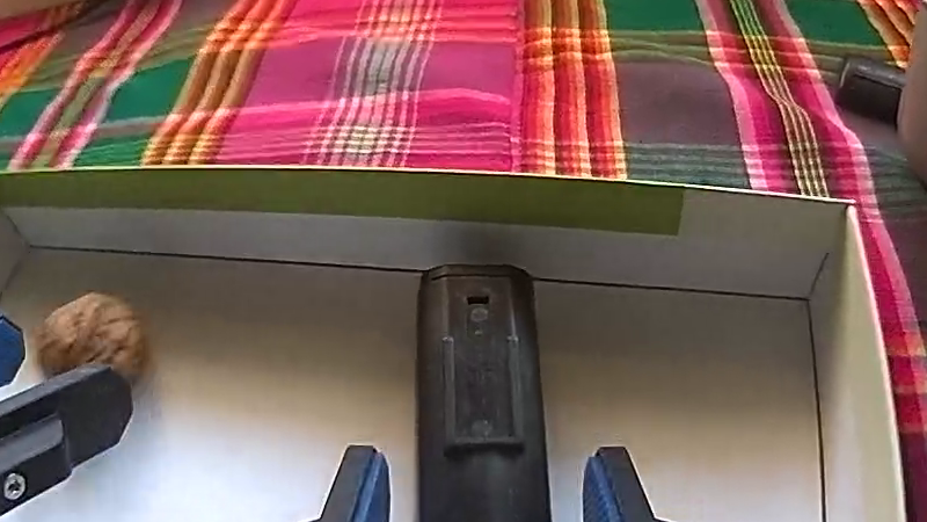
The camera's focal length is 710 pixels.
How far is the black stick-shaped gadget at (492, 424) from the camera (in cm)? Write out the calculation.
Actual size ~ 2.4 cm
Edge pixels: (416, 424), (545, 424)
Size in pixels = 545 - 416 = 129 px
Depth = focal length * actual size / size in pixels = 710 * 2.4 / 129 = 13.2 cm
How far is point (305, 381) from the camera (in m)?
0.162
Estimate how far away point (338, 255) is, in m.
0.177
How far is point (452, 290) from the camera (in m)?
0.149
